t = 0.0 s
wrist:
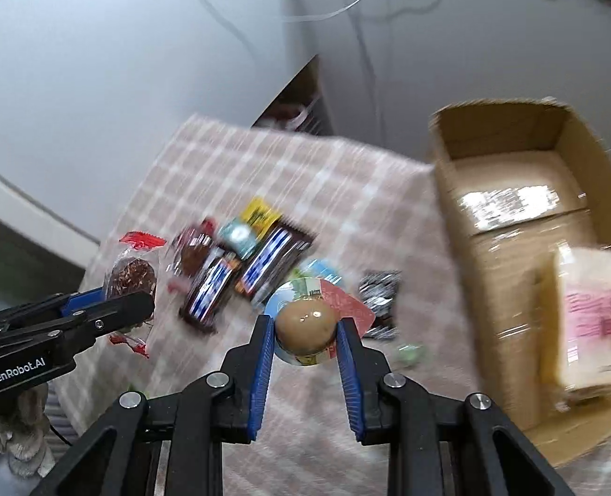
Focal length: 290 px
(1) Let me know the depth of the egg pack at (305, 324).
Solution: about 115 mm
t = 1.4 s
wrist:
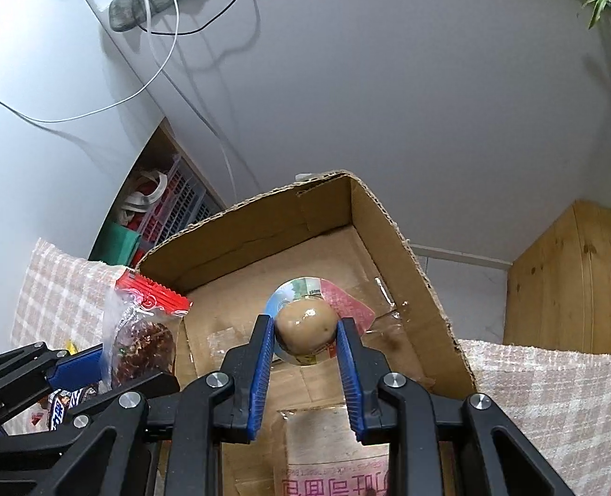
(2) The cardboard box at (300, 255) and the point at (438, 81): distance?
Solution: about 361 mm
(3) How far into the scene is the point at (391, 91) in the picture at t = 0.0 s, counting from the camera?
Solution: about 607 mm
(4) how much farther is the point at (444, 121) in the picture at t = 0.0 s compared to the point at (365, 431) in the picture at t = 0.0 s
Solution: about 138 mm
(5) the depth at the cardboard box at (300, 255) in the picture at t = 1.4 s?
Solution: about 221 mm
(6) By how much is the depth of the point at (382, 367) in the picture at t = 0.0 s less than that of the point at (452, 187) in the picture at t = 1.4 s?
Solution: 482 mm
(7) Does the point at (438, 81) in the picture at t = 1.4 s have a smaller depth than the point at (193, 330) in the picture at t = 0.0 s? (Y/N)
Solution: N
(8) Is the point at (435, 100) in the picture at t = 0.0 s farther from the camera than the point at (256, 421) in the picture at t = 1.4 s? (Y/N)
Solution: Y
